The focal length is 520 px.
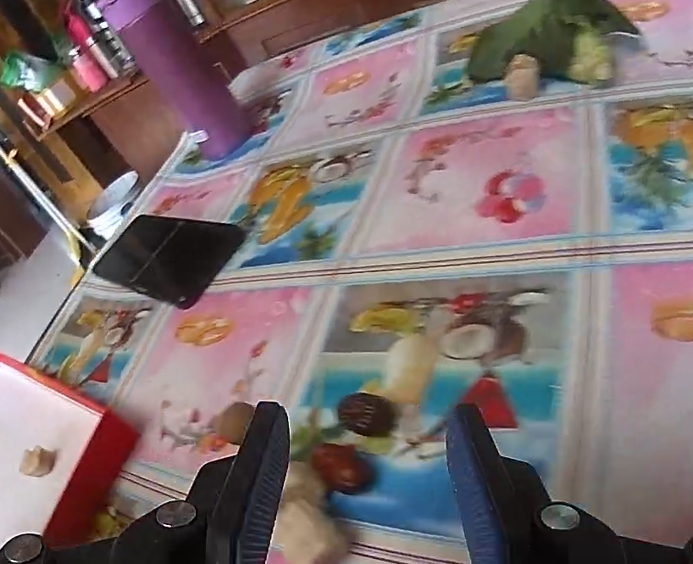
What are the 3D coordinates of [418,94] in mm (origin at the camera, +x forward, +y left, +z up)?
(421, -60, 159)

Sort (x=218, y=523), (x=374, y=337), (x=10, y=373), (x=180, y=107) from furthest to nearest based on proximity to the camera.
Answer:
(x=180, y=107), (x=10, y=373), (x=374, y=337), (x=218, y=523)

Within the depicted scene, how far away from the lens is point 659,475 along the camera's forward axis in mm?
151

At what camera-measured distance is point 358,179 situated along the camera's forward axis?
14.51 inches

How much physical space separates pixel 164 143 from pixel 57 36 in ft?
2.79

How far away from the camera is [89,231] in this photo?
2363mm

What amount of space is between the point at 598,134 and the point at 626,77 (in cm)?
7.3

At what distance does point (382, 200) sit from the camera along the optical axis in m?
0.34

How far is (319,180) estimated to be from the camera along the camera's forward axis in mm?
393

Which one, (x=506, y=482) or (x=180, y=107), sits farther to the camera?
(x=180, y=107)

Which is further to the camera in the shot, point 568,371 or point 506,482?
point 568,371

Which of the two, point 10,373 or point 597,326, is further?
point 10,373

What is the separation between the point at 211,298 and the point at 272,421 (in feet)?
0.84

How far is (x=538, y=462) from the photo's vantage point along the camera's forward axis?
7.04 inches

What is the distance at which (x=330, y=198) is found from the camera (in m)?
0.37

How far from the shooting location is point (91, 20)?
1570 mm

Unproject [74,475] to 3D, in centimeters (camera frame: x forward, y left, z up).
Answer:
(25.0, 15.3, -10.8)

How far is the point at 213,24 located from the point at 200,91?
109.0 cm

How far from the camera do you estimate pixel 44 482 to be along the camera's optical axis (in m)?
0.29

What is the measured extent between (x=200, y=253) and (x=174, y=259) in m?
0.03

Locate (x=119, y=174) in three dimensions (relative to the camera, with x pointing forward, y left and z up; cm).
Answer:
(213.1, 100.9, 47.7)

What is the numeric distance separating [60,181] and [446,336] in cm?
243.7

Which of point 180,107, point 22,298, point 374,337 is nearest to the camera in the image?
point 374,337
